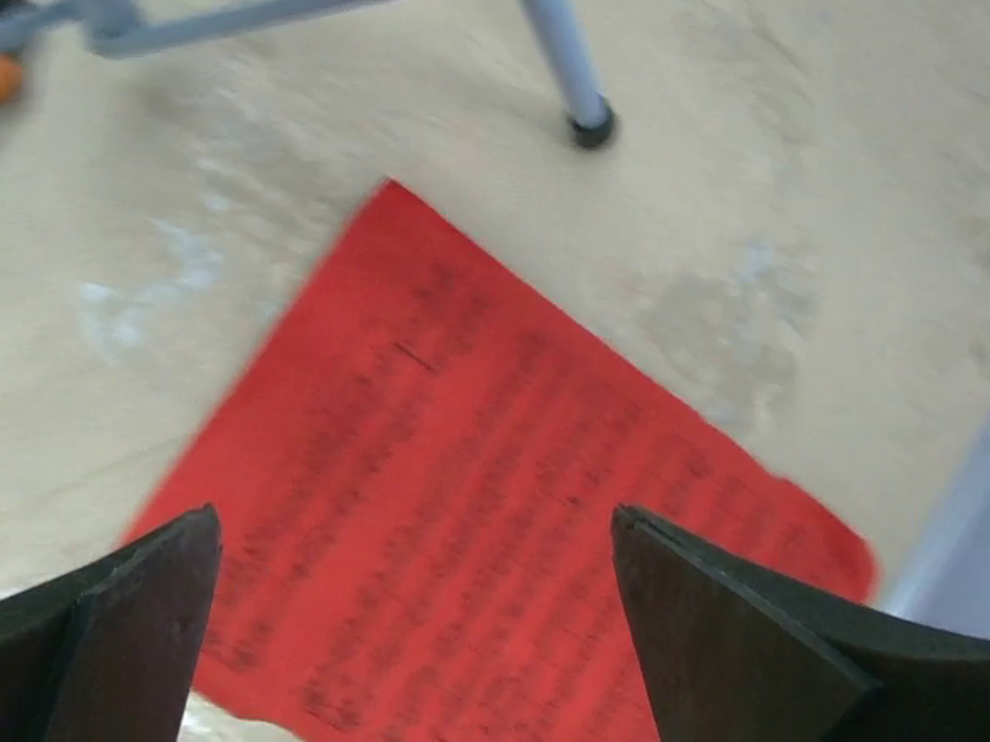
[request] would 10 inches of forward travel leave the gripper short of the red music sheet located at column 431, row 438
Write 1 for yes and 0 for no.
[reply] 0
